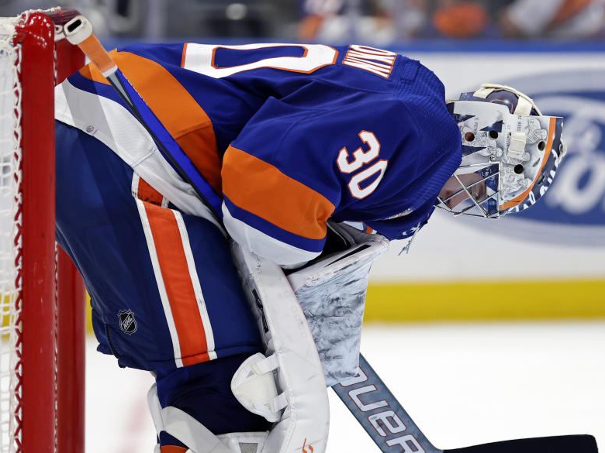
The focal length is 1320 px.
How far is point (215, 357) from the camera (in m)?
2.166
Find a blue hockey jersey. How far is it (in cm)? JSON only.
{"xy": [283, 135], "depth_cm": 207.1}
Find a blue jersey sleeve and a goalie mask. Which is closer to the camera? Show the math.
Blue jersey sleeve: pixel (316, 173), depth ≈ 209.2 cm
Goalie mask: pixel (502, 153), depth ≈ 245.1 cm
Depths: 209.2 < 245.1
Closer: blue jersey sleeve
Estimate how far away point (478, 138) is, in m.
2.440
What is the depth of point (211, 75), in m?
2.219
